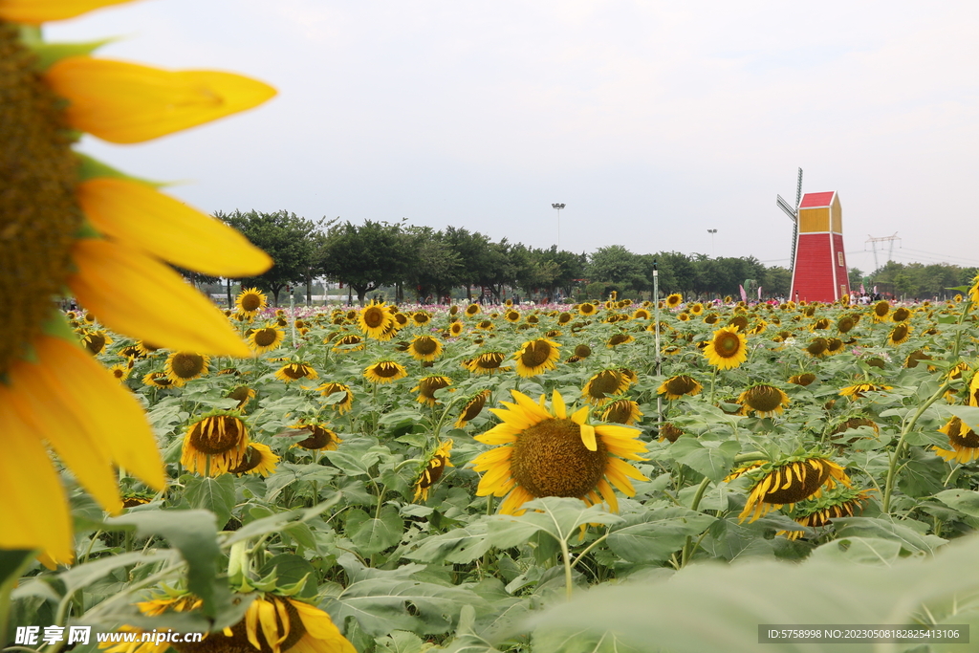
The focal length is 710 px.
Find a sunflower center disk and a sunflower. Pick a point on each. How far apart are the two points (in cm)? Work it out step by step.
Sunflower center disk: at (557, 460), depth ≈ 88.6 cm
Sunflower: at (555, 455), depth ≈ 88.7 cm
Difference across the image ≈ 0.6 cm
Depth difference = 88.7 - 88.6 = 0.1 cm
Straight-line distance = √(difference across the image² + depth difference²) = √(0.6² + 0.1²) = 0.6 cm
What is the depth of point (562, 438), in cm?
89.1
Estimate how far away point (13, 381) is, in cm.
67.5
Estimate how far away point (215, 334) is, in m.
0.678
